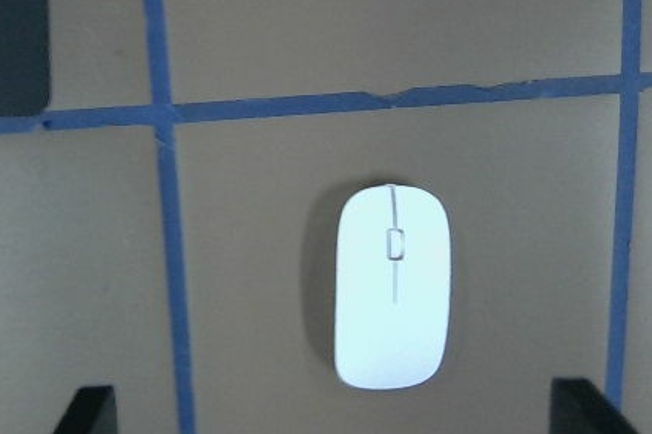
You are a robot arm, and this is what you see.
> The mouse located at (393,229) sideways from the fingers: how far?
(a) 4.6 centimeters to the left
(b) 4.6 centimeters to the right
b
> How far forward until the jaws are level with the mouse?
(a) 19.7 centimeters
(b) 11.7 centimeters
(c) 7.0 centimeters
a
